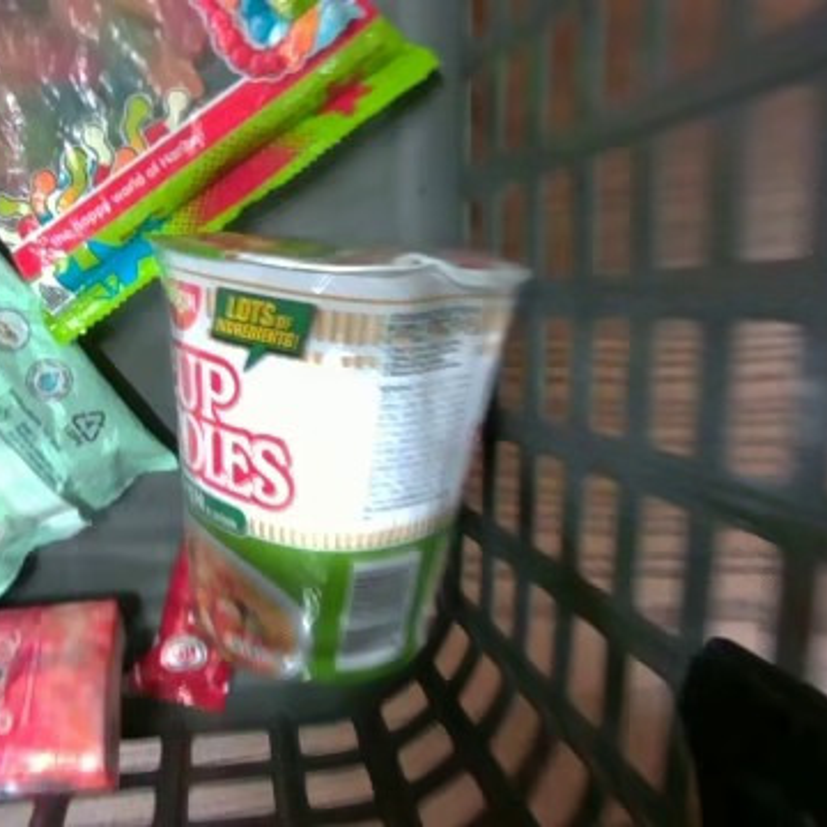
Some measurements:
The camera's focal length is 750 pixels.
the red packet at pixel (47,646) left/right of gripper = left
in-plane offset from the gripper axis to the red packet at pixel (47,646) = 0.09 m left, 0.09 m down
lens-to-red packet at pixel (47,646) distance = 0.22 m
